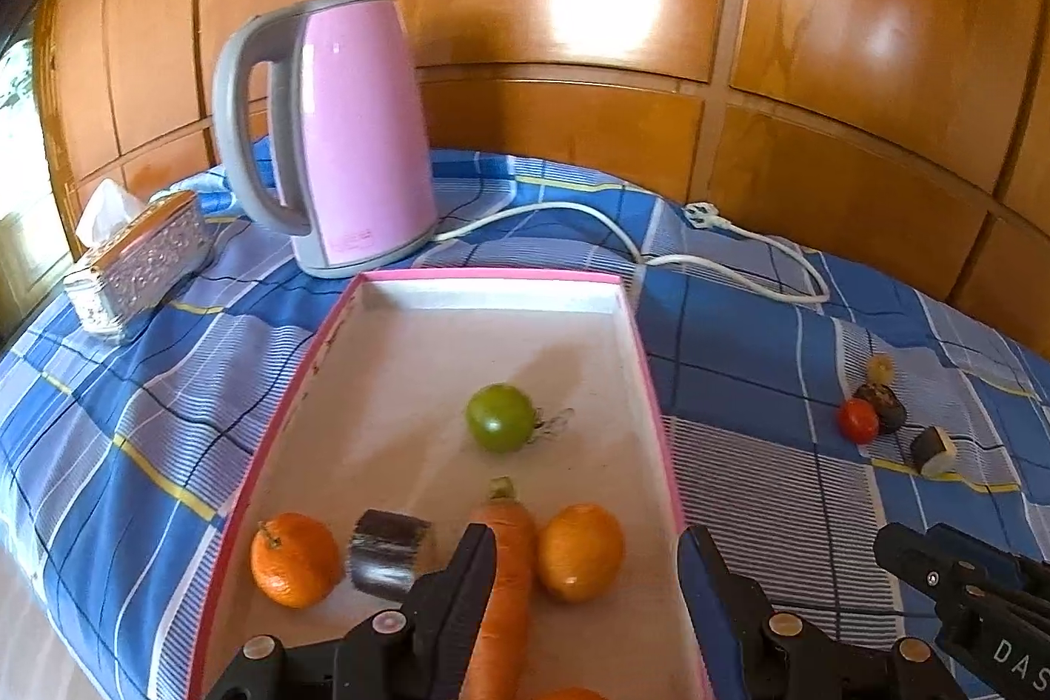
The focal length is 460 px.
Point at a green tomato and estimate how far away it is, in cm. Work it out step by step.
Position in the image: (500, 417)
Edges: (485, 386), (516, 449)
Size in the image = sqrt((516 - 485)^2 + (449 - 386)^2) = 70 px
Physical size ≈ 3.3 cm
Distance from the camera = focal length * physical size / size in the image = 460 * 3.3 / 70 = 21.7 cm
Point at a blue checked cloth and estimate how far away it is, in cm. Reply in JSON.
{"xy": [774, 491], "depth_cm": 23.0}
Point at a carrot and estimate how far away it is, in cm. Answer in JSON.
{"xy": [504, 610], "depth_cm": 14.4}
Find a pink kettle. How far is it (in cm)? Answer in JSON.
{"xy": [352, 135], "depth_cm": 26.0}
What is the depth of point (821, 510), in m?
0.224
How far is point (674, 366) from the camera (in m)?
0.292
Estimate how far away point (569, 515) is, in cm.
17.3
